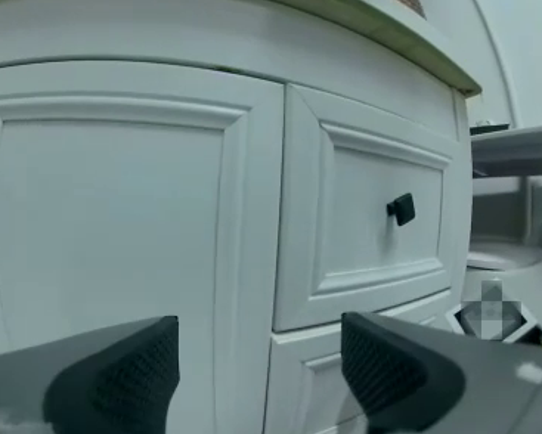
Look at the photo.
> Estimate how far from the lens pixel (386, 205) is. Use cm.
~22.8 centimetres
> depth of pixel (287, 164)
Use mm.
~180 millimetres
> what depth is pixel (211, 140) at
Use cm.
~15.8 centimetres
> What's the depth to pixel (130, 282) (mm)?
~146 millimetres
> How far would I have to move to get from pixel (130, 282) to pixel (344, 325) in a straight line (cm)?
~14.6 centimetres
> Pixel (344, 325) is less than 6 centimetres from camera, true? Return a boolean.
False
